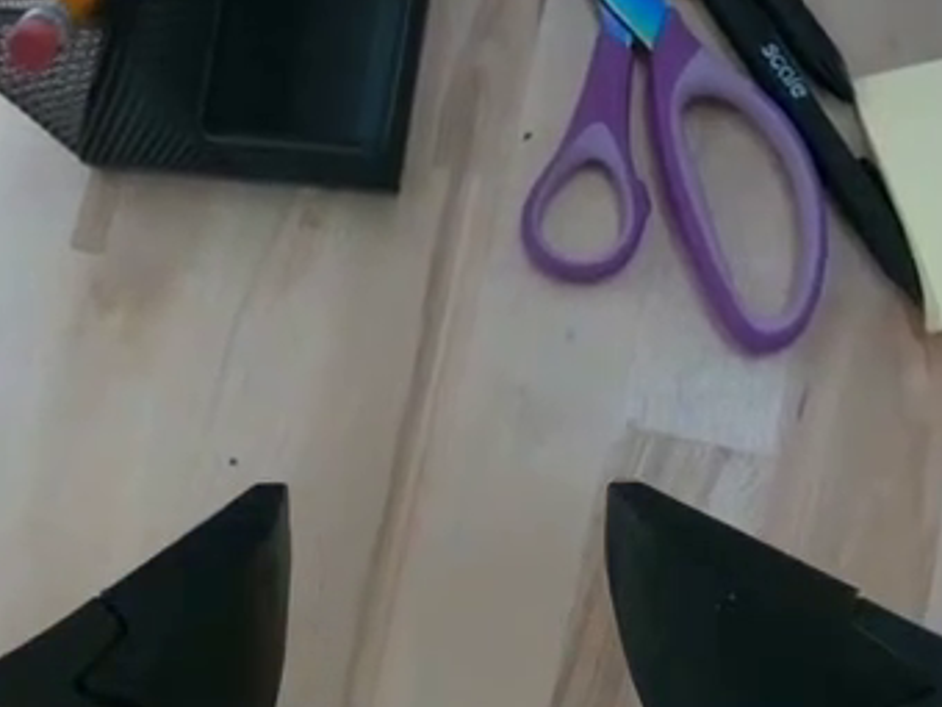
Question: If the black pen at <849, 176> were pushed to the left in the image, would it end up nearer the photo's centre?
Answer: Yes

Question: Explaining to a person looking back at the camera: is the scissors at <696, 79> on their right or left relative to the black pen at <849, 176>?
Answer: Right

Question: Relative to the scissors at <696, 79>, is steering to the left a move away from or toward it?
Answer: Away from

